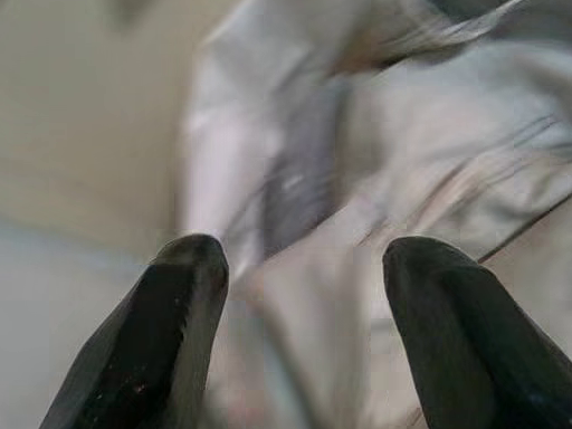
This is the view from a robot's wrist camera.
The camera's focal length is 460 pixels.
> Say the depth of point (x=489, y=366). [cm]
6.2 centimetres
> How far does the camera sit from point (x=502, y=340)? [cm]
6.4 centimetres
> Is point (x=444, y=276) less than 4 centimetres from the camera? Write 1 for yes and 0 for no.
0
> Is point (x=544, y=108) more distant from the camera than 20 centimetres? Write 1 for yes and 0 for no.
1
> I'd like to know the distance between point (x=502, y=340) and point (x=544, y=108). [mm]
254 millimetres
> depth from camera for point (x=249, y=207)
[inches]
10.5 inches
